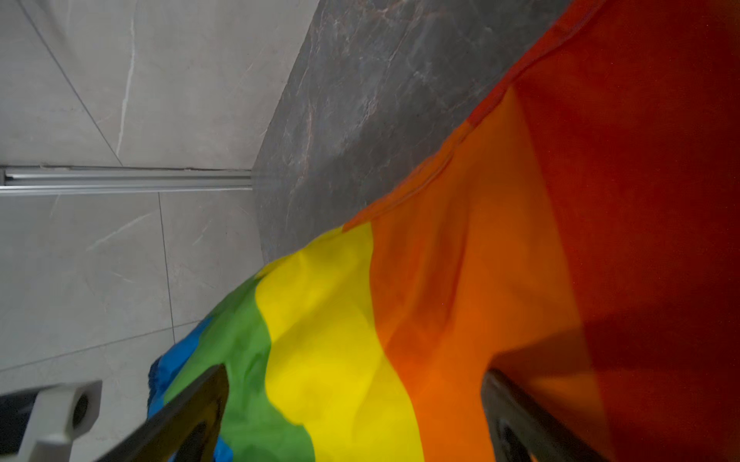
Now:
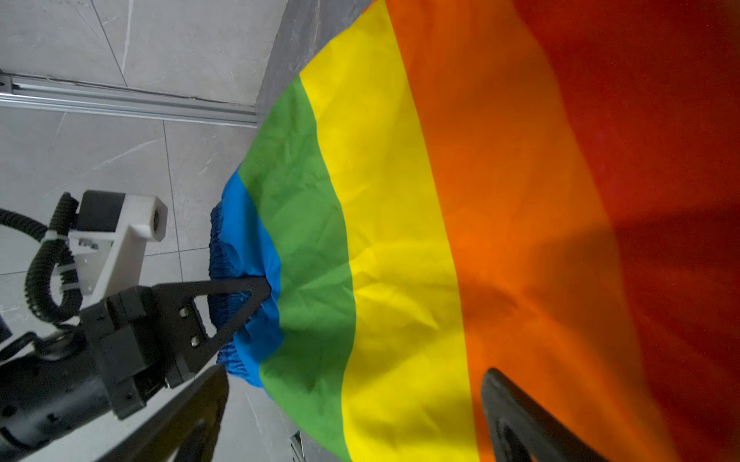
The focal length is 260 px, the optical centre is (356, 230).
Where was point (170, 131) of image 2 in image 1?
[166, 202]
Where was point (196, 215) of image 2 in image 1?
[191, 286]
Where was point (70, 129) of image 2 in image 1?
[63, 212]
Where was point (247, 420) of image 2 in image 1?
out of view
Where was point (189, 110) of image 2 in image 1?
[184, 181]
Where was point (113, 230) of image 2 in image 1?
moved
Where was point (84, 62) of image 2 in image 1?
[78, 151]
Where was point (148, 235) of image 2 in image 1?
moved
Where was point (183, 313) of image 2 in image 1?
out of view
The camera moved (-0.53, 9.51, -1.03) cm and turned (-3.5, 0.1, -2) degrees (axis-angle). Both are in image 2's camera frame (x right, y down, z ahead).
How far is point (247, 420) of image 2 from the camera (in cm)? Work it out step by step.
In image 1: out of view, so can't triangulate
Depth ≈ 56.5 cm
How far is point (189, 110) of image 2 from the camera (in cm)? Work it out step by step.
In image 1: (184, 181)
Lens distortion: small, but non-square pixels can throw off triangulation
Depth ≈ 55.3 cm
